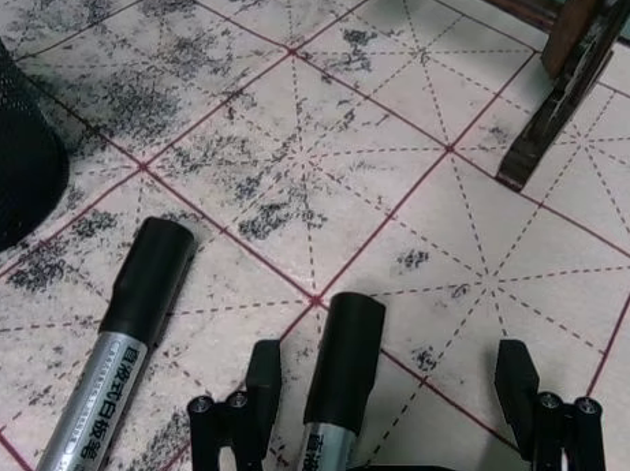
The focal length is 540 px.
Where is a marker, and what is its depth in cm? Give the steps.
Position in the image: (153, 272)
Endpoints: (86, 364), (134, 385)
Size in pixels = sqrt((134 - 86)**2 + (385 - 364)**2) = 52 px
Actual size ~ 1.7 cm
Depth = focal length * actual size / size in pixels = 540 * 1.7 / 52 = 17.7 cm
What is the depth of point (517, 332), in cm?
20.5
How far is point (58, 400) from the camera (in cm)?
17.8
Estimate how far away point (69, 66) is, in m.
0.270
